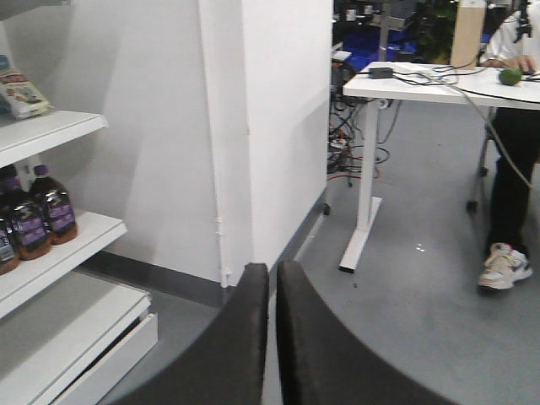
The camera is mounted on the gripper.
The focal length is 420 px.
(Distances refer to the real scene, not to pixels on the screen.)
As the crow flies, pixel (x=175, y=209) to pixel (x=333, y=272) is 0.70 metres.
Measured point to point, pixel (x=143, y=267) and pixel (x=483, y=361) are 1.19 metres apart.
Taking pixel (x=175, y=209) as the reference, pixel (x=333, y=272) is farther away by 0.29 metres.
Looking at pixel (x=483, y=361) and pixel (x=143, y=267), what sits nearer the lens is pixel (x=483, y=361).
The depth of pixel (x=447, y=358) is 1.28 metres.
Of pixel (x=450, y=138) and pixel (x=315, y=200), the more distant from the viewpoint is pixel (x=450, y=138).
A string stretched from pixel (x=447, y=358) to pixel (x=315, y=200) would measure 0.89 metres.
